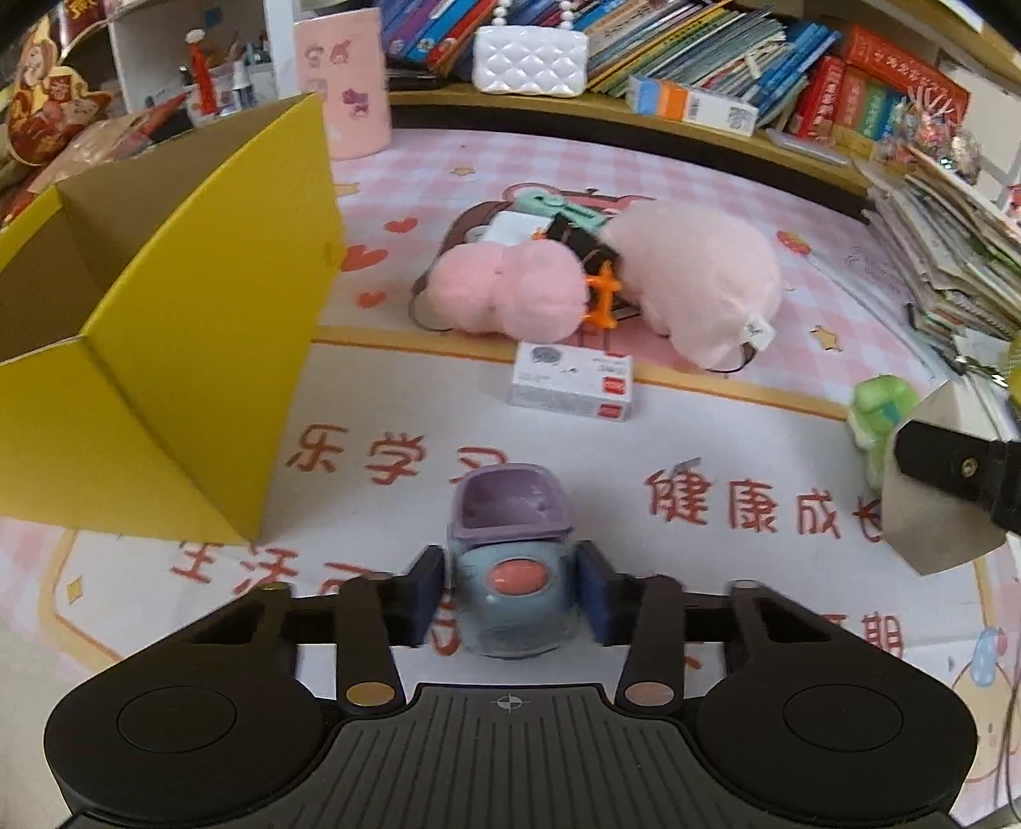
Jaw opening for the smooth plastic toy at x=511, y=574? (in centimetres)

3.5 cm.

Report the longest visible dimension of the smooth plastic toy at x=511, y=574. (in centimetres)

6.0 cm.

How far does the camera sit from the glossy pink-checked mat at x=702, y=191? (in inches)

15.5 in.

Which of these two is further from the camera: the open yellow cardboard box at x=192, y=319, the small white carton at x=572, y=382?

The small white carton.

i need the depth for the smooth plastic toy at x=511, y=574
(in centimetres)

12.4 cm.

